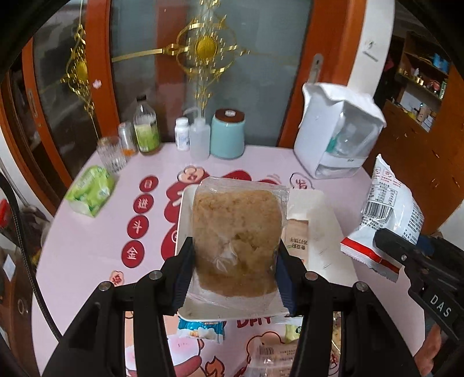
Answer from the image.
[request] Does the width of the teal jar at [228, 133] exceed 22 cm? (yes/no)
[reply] no
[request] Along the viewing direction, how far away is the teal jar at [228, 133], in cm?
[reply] 47.3 cm
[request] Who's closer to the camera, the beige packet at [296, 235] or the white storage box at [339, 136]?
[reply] the beige packet
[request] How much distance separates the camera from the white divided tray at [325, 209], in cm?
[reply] 35.9 cm
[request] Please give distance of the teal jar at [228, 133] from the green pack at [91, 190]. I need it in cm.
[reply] 40.0 cm
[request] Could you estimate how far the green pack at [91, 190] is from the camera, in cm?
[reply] 35.7 cm
